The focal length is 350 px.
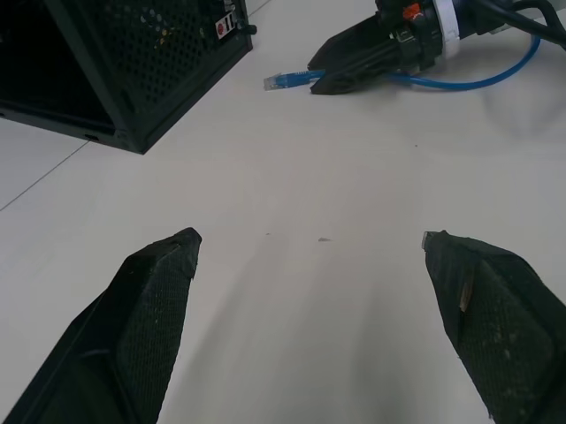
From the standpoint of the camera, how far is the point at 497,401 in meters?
0.069

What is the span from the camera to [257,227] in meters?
0.212

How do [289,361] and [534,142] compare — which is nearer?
[289,361]

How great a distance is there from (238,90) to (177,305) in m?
0.272

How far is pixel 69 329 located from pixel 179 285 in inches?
1.14

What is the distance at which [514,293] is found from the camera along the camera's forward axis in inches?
2.55

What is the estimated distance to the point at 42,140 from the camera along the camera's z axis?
311 millimetres

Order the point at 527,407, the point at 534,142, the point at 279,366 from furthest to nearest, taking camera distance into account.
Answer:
the point at 534,142 → the point at 279,366 → the point at 527,407

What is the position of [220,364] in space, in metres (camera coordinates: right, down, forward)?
(-0.029, 0.070, 0.162)

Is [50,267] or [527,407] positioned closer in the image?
[527,407]

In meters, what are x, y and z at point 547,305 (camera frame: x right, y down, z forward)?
(0.048, 0.016, 0.062)

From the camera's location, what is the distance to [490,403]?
0.071m

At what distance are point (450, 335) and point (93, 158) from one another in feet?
0.948

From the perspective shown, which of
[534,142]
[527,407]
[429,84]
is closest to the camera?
[527,407]

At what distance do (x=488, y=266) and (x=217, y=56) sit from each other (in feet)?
1.033

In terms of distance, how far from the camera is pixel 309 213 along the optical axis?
214mm

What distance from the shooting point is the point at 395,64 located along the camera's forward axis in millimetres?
254

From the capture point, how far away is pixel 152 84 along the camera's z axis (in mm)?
266

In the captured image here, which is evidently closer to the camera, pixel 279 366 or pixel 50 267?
pixel 279 366

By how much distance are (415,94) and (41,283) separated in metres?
0.291

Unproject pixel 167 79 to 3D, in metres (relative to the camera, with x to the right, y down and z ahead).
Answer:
(-0.092, -0.109, 0.278)

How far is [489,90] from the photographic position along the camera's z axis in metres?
0.266

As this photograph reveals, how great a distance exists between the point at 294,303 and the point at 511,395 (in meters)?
0.119
